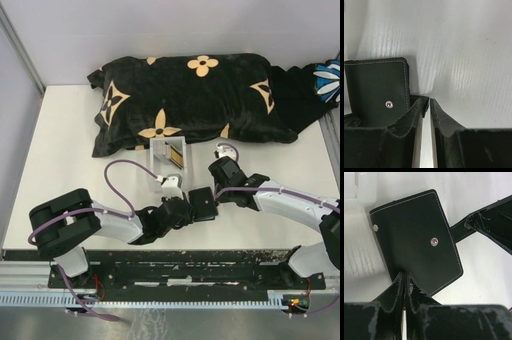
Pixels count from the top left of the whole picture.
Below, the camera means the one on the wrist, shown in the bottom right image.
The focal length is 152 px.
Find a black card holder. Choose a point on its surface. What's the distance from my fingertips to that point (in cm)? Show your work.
Where the fingertips would meet: at (404, 275), depth ≈ 14.9 cm
Black card holder: at (416, 238), depth ≈ 15.6 cm
Ahead = object depth - fingertip depth = 15.6 - 14.9 = 0.7 cm
Right of the fingertips ≈ 1.3 cm
Down from the fingertips ≈ -3.7 cm
Total distance = √(ahead² + right² + down²) = √(0.7² + 1.3² + (-3.7)²) = 4.0 cm
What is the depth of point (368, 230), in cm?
14.6
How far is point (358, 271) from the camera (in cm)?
14.0
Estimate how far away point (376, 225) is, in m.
0.142
